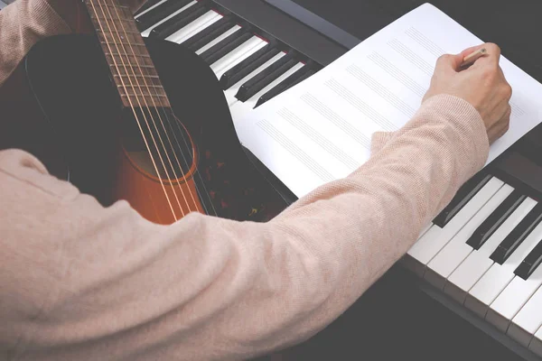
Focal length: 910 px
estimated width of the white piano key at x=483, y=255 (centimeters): 2.6
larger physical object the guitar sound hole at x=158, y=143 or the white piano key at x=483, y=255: white piano key
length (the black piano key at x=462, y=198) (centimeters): 8.3
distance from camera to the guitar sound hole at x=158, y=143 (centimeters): 100.8
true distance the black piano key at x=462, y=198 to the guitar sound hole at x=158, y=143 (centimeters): 35.5
